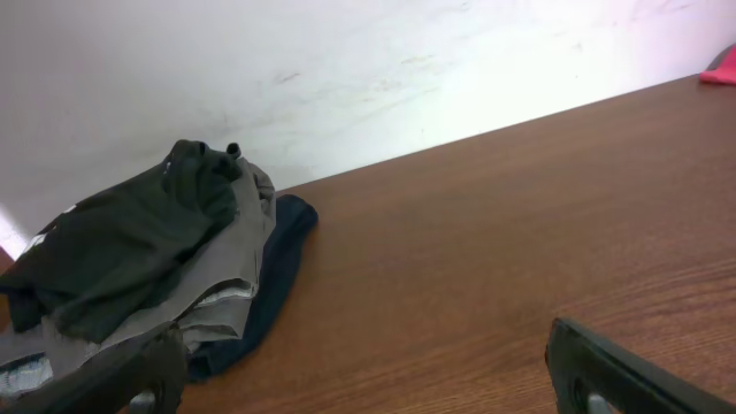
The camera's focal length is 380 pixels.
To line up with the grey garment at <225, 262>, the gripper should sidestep left.
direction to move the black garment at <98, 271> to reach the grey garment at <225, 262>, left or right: right
